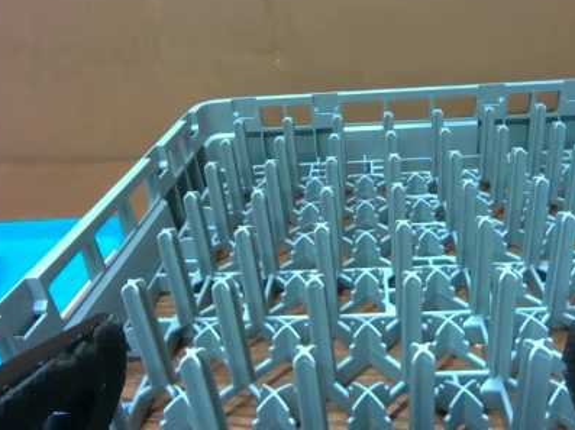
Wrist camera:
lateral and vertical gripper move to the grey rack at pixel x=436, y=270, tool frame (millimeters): right by 68 and down by 147
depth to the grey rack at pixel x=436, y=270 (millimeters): 356
